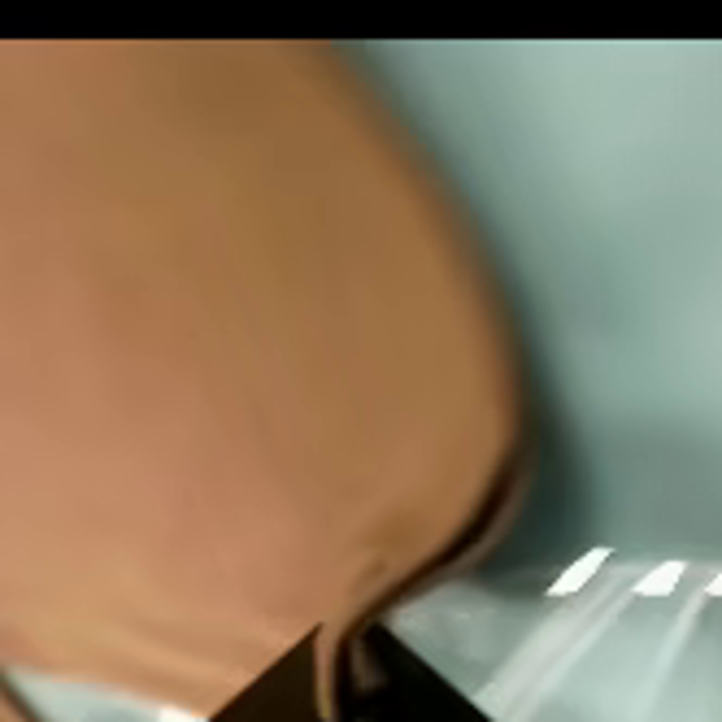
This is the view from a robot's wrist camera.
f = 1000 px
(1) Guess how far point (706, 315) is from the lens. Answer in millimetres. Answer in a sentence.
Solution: From where the picture was taken, point (706, 315) is about 119 millimetres away.
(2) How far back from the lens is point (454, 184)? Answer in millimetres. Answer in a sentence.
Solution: Point (454, 184) has a depth from the camera of 134 millimetres.
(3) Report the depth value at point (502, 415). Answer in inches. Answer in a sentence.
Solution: Point (502, 415) has a depth from the camera of 5.8 inches.
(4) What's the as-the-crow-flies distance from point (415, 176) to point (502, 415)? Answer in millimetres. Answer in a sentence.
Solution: Taking depth into account, point (415, 176) and point (502, 415) are 37 millimetres apart.
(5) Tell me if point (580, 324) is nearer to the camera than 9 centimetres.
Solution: No.
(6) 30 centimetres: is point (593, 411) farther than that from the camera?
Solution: No.
